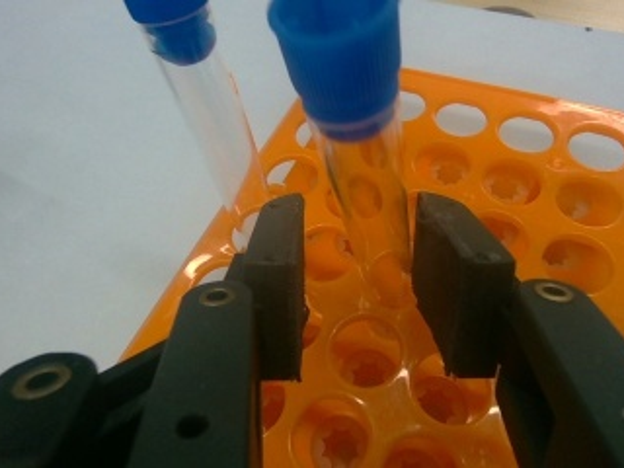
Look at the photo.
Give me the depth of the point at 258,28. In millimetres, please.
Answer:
The point at 258,28 is at a depth of 279 millimetres.
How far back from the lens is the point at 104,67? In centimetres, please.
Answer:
From where the picture was taken, the point at 104,67 is about 27.8 centimetres away.
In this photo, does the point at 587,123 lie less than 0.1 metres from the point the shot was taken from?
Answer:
no
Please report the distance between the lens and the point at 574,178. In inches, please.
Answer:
The point at 574,178 appears at a camera distance of 5.1 inches.
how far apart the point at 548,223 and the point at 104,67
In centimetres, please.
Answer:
The distance from the point at 548,223 to the point at 104,67 is 27.7 centimetres.
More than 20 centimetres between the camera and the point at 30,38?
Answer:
yes
